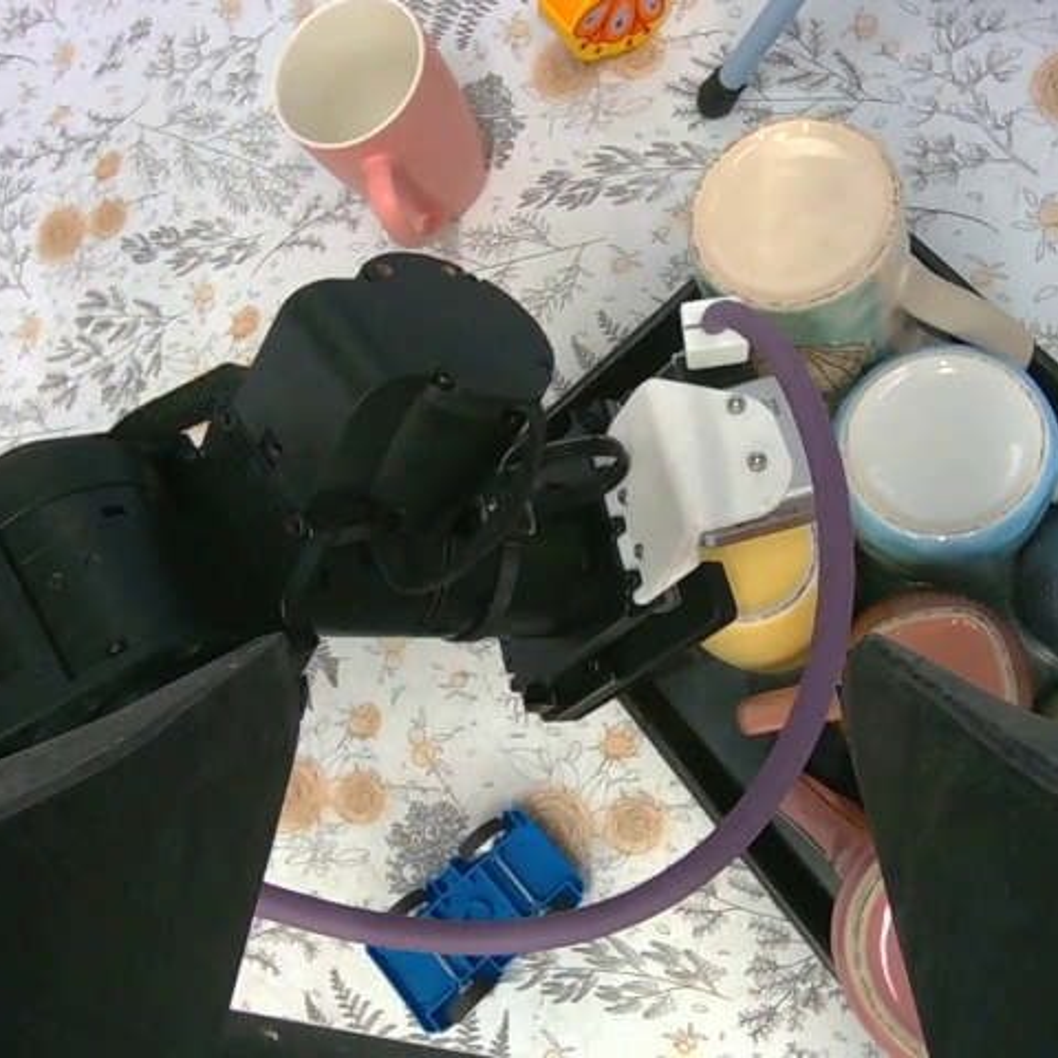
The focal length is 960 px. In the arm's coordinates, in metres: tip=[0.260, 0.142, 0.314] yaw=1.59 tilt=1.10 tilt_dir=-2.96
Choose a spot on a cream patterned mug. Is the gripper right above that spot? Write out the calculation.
Cream patterned mug: pixel (799, 221)
Where the gripper would land: (769, 698)
Gap right in the picture ≈ 0.026 m
Gap up in the picture ≈ 0.162 m
Picture right, in the arm's axes = (cos(yaw), sin(yaw)) = (cos(1.59), sin(1.59)) = (-0.019, 1.000)
Picture up, in the arm's axes = (-sin(yaw), cos(yaw)) = (-1.000, -0.019)
Move = gap right * picture right + gap up * picture up = 0.026 * (-0.019, 1.000) + 0.162 * (-1.000, -0.019) = (-0.162, 0.023) m
Target = tip + move = (0.260, 0.142) + (-0.162, 0.023) = (0.098, 0.165) m
Distance to move = sqrt((-0.162)^2 + 0.023^2) = 0.164 m
Lined up (within 0.02 m)? 0.164 >= 0.02, so no
